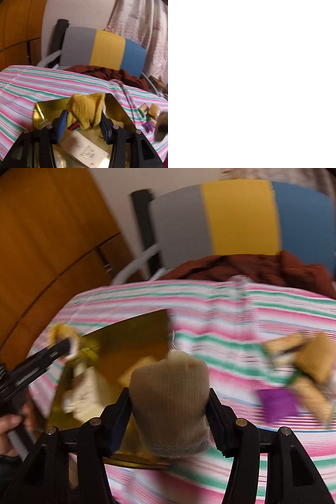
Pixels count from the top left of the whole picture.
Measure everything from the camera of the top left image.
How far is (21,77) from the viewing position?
36.9 cm

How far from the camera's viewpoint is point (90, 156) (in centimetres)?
10.9

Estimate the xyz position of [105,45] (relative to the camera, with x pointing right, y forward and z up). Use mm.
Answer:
(246, 836, 457)

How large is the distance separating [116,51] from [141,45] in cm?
53.9

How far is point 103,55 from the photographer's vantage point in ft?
2.887

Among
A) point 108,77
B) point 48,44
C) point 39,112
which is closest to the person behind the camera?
point 39,112

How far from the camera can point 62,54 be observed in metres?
0.927

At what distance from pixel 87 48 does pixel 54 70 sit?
0.573m

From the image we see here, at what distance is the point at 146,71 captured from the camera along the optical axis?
901 millimetres

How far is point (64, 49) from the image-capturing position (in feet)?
2.958

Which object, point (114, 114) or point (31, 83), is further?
point (31, 83)

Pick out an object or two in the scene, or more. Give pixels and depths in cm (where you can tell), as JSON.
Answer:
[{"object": "white paper packet", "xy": [87, 148], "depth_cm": 12.4}, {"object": "shiny gold box", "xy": [117, 108], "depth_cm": 25.3}, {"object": "dark red garment", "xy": [109, 73]}]

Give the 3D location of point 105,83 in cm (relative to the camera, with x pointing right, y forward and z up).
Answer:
(11.9, 44.0, 0.2)

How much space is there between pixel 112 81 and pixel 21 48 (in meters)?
1.070

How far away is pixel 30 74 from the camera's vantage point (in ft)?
1.325

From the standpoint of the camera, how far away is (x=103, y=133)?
7.4cm

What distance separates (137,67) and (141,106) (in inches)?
31.46
